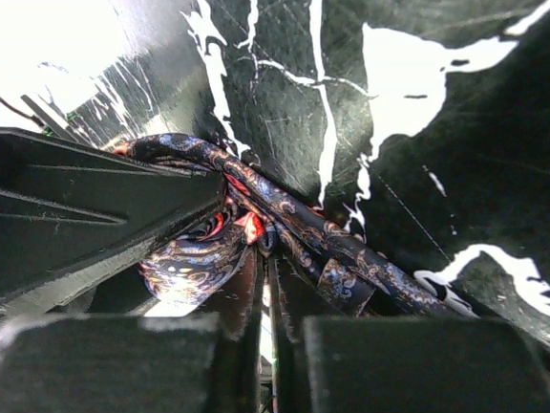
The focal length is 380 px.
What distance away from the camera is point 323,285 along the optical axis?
103 mm

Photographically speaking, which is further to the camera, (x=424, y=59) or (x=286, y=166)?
(x=286, y=166)

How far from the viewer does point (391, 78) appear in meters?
0.054

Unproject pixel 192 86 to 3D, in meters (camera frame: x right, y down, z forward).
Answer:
(-0.023, -0.034, 0.105)

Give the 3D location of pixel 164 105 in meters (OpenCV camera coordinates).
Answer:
(-0.040, -0.036, 0.133)

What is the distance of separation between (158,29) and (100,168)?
2.26 inches

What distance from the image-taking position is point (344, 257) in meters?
0.104

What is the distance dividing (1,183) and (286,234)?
9.9 centimetres

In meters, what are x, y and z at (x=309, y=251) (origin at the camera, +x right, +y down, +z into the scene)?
(0.011, 0.014, 0.119)

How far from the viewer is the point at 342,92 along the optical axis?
0.209 ft

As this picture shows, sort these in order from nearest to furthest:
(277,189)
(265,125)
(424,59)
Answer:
(424,59), (265,125), (277,189)

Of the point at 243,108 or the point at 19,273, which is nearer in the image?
the point at 243,108

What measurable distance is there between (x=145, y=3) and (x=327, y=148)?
0.058 metres

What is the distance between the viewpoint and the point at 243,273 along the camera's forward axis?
0.364ft

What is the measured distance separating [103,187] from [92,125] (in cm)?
19.1

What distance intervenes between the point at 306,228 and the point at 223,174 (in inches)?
1.46

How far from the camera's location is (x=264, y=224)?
0.128 m

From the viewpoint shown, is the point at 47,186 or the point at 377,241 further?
the point at 47,186

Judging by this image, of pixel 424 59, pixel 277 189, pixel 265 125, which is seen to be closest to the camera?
pixel 424 59

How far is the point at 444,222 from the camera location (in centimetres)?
6.9

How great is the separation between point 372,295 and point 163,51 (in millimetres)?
90

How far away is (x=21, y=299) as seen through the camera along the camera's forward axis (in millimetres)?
110

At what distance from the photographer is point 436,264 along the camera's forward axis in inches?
3.17
